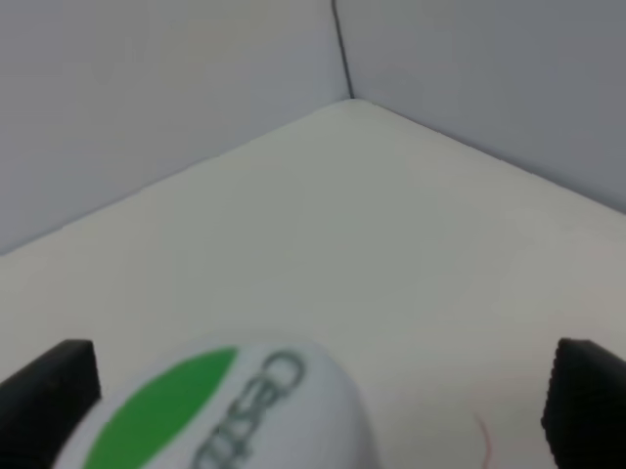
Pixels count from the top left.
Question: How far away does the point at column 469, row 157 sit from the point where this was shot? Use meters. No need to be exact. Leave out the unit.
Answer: 0.41

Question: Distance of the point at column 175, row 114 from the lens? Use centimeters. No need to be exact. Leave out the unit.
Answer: 47

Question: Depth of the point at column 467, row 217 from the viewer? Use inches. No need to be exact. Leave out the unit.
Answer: 14

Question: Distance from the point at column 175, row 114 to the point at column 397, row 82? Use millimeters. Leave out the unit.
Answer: 179

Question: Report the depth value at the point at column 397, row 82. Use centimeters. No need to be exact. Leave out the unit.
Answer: 48

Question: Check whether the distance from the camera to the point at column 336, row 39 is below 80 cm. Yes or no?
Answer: yes

